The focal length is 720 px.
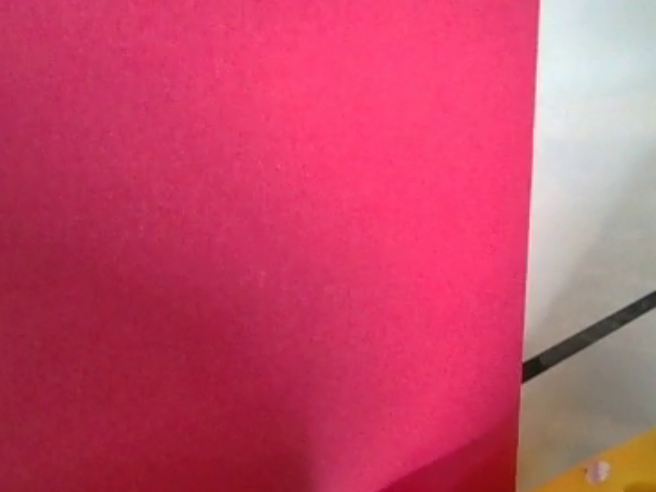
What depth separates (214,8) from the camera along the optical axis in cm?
7.5

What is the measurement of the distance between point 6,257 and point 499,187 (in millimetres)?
72

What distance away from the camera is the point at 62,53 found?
6.5 cm

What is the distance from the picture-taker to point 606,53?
0.130m

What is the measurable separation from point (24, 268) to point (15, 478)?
0.020 metres

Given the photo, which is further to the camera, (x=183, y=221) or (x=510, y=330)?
(x=510, y=330)

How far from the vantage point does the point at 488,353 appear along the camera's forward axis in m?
0.113

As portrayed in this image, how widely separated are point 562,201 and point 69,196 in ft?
0.289

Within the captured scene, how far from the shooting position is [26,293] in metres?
0.065

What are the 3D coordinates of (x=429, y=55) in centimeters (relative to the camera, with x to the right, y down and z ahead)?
(1.3, -2.5, 9.6)

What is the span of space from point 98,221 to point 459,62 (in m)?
0.056

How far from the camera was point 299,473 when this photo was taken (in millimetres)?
90

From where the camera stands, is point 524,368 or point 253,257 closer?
point 253,257

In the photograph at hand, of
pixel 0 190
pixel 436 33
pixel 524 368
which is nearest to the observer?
pixel 0 190

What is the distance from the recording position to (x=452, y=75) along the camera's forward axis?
10.0 cm

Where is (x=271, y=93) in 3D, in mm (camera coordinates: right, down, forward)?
(-6, -17, 81)

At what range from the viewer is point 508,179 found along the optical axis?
0.111 meters

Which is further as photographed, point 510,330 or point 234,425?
point 510,330

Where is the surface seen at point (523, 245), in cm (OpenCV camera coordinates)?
(3.1, 0.0, 11.6)

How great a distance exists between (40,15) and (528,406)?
0.332 feet

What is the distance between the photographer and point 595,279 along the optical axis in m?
0.137

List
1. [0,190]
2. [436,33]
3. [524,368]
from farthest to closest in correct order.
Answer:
[524,368] > [436,33] > [0,190]
